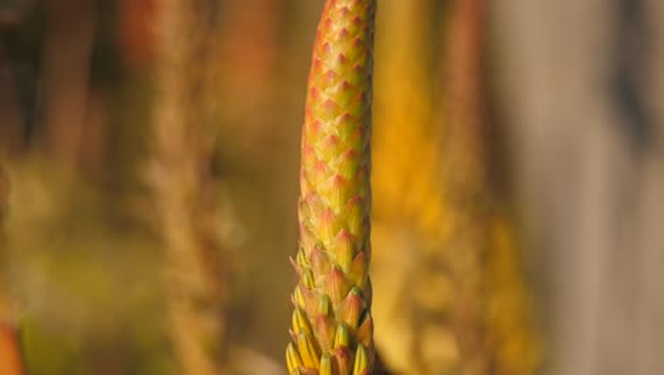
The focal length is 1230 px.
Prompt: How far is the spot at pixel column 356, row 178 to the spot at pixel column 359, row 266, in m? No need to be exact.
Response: 0.03 m.

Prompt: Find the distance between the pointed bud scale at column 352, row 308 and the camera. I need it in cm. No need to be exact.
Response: 44 cm.

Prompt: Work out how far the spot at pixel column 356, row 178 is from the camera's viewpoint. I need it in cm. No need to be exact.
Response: 43 cm.

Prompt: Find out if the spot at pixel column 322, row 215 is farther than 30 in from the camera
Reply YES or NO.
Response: NO.

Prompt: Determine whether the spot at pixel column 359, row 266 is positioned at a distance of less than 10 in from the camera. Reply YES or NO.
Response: NO.

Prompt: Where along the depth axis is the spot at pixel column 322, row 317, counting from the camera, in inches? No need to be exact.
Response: 17 in.

